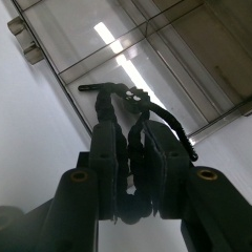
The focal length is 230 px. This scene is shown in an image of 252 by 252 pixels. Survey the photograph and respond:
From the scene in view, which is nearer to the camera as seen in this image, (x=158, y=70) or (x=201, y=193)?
(x=201, y=193)

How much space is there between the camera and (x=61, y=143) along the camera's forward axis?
0.475ft

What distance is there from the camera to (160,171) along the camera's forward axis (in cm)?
7.2

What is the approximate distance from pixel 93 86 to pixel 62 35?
0.05m

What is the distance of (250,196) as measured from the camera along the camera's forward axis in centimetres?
13.9

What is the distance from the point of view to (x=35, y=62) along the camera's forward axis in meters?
0.14

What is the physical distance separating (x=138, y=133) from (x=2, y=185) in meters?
0.10

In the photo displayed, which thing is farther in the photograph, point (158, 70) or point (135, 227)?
point (158, 70)

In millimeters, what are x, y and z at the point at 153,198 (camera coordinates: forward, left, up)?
(80, -9, -25)

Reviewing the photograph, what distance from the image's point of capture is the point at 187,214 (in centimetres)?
6.9

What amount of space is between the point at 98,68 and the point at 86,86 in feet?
0.05

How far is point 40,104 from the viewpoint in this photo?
151 mm

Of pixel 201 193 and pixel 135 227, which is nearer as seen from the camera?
pixel 201 193

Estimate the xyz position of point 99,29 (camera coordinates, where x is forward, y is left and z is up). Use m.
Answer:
(0.163, 0.020, 0.069)

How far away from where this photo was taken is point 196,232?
62 mm

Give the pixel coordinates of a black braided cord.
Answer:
[125, 158]

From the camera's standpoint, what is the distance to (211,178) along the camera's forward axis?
0.07 meters

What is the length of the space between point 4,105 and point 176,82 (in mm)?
118
